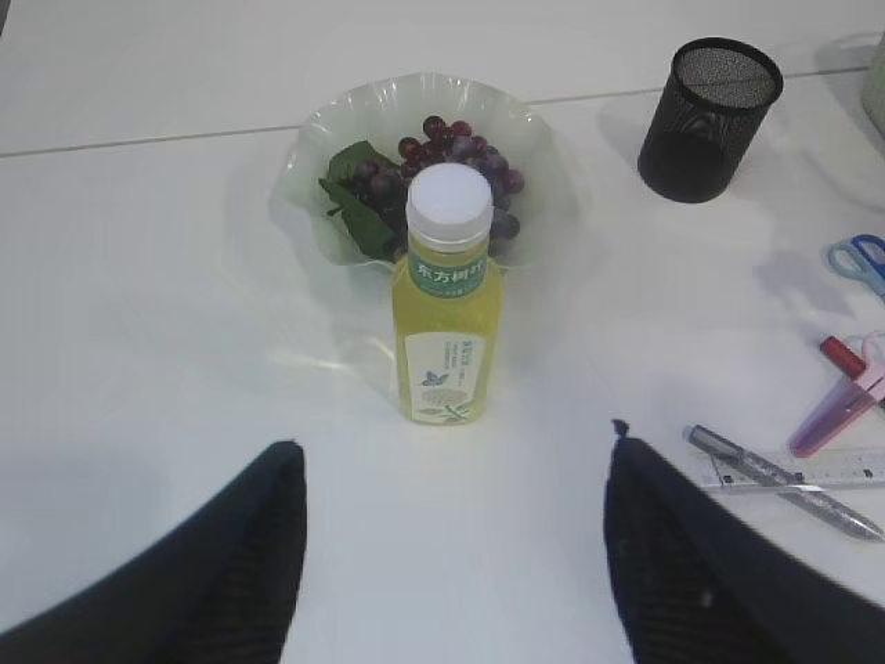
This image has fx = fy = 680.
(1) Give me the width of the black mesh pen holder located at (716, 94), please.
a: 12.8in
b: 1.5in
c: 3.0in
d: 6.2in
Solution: c: 3.0in
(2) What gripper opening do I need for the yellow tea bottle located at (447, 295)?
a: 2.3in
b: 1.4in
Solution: a: 2.3in
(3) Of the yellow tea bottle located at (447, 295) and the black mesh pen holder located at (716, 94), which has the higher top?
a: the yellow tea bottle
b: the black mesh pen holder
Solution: a: the yellow tea bottle
